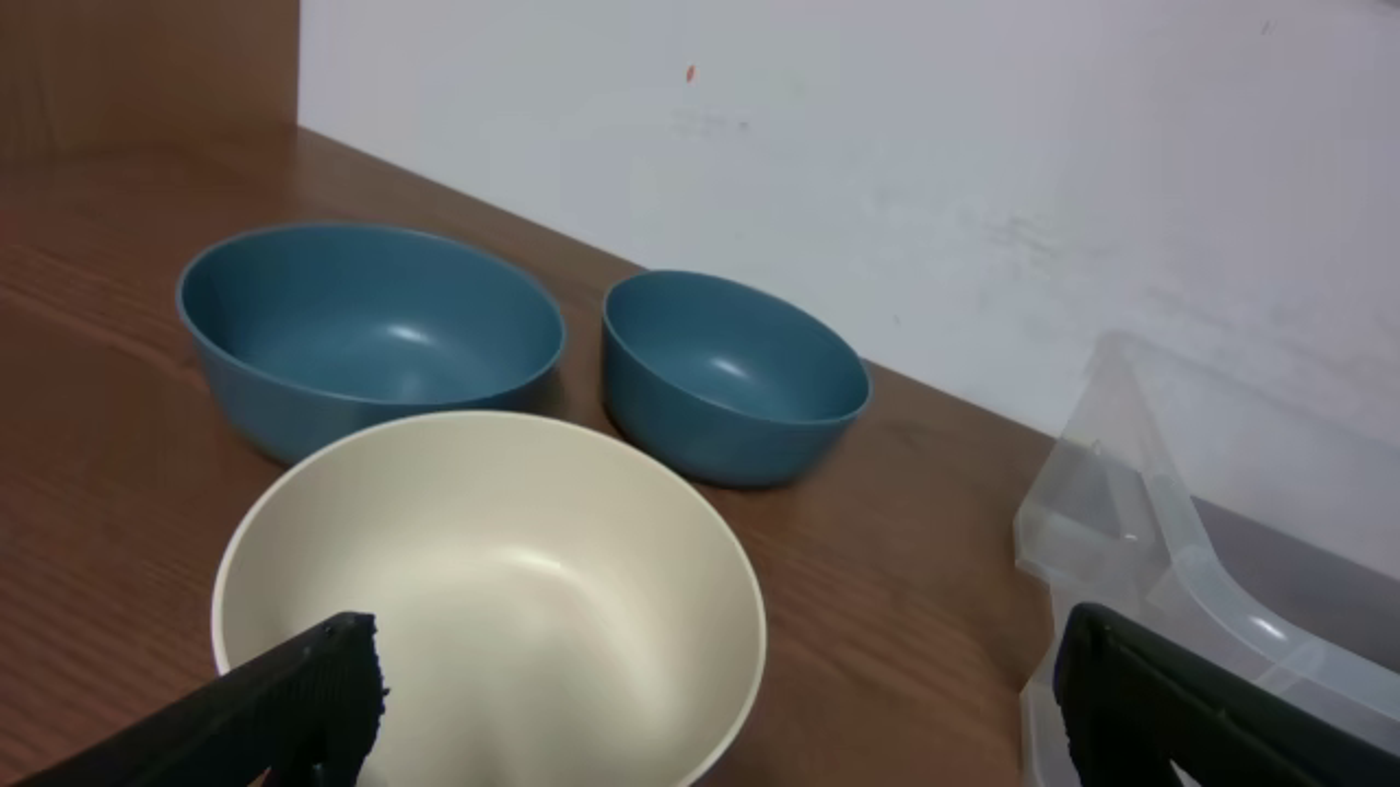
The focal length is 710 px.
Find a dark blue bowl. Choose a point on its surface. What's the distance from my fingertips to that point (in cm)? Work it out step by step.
Where the fingertips would meet: at (696, 647), depth ≈ 9.5 cm
Dark blue bowl: at (366, 326), depth ≈ 41.0 cm
Ahead = object depth - fingertip depth = 41.0 - 9.5 = 31.5 cm
Right of the fingertips ≈ -19.5 cm
Down from the fingertips ≈ -7.4 cm
Distance = √(ahead² + right² + down²) = √(31.5² + (-19.5)² + (-7.4)²) = 37.8 cm
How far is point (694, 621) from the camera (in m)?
0.27
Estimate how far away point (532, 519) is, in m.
0.30
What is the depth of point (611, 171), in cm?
61.8
